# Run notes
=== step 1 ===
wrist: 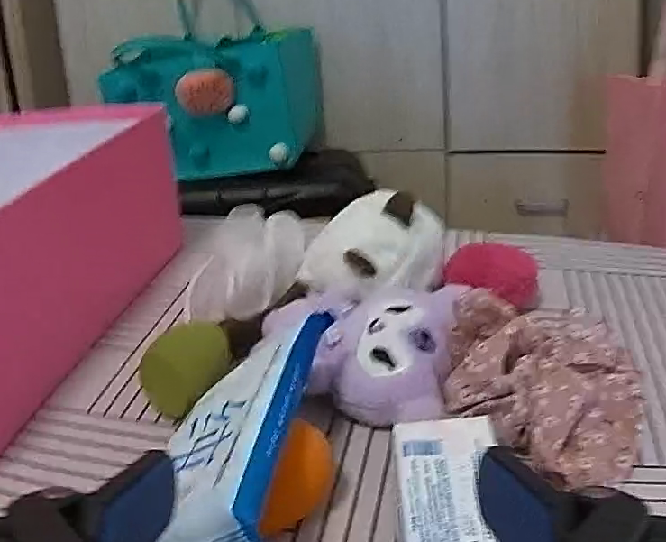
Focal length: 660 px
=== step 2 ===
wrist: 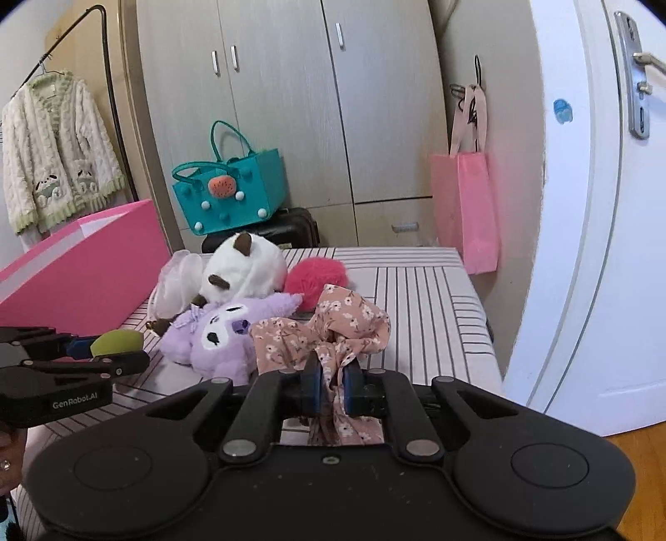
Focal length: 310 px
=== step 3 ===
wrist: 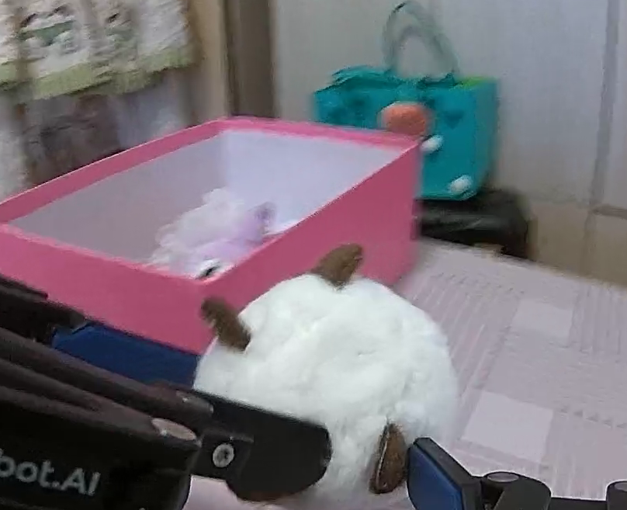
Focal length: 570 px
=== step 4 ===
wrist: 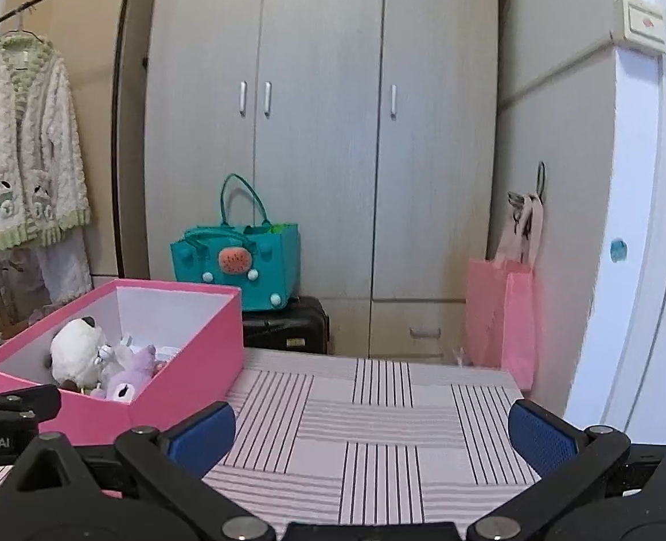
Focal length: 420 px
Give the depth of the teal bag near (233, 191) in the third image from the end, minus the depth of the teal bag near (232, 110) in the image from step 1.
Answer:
-133 mm
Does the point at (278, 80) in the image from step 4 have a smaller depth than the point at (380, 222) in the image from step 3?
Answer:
nope
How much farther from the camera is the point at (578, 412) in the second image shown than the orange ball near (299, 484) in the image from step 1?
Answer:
306 mm
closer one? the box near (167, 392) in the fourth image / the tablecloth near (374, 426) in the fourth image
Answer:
the box
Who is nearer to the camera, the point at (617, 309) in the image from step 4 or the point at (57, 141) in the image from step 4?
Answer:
the point at (617, 309) in the image from step 4
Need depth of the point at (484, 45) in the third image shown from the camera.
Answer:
1061 mm
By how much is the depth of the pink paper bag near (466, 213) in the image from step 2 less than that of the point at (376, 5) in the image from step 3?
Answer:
526 mm
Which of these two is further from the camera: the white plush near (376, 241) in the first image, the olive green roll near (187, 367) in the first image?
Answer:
the white plush
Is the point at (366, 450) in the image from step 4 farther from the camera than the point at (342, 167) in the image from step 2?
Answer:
nope
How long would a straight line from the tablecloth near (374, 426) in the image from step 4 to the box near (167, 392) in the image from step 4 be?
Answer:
227 mm
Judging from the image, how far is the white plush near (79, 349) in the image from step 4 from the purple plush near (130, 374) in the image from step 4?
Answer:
91 mm
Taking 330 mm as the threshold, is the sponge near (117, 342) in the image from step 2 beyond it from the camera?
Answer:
nope
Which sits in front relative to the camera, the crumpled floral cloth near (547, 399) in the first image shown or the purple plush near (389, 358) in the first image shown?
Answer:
the crumpled floral cloth
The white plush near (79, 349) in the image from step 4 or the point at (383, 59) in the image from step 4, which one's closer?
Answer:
the white plush near (79, 349) in the image from step 4
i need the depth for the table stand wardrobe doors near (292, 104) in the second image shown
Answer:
887 mm
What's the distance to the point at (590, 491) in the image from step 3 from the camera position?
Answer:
270 mm
